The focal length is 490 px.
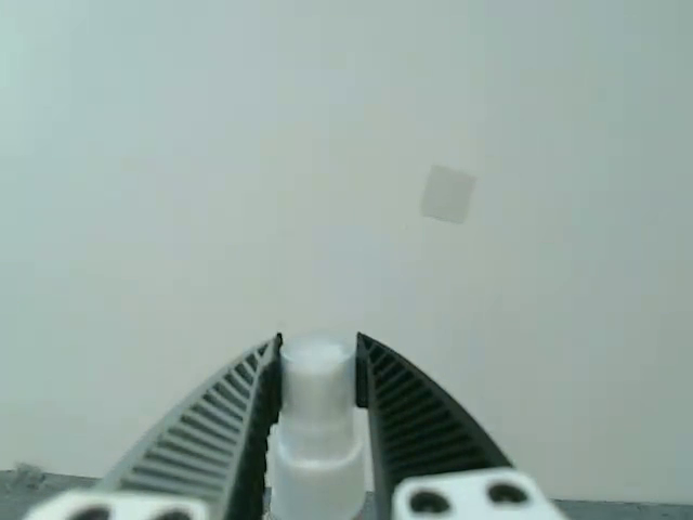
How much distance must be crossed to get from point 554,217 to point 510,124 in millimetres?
116

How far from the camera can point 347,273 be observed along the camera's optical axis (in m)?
0.55

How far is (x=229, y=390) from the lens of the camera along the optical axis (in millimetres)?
103

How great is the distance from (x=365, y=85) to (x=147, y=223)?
266 millimetres

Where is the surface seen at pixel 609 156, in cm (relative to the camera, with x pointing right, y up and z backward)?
(28.4, 11.4, -52.6)

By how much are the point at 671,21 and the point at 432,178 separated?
290 mm

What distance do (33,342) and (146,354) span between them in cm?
11.6

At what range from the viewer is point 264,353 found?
0.404ft

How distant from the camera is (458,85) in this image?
19.59 inches

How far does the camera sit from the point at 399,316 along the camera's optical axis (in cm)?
56.0

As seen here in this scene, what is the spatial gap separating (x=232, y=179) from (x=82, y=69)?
0.18 meters

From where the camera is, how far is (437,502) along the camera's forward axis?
71mm

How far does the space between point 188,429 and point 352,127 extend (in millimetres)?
452

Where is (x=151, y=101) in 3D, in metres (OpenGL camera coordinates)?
(-0.194, 0.162, -0.493)

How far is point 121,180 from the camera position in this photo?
504 millimetres

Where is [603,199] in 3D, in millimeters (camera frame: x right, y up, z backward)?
(286, 69, -540)

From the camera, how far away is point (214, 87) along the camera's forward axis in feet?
1.62

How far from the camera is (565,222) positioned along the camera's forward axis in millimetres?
546
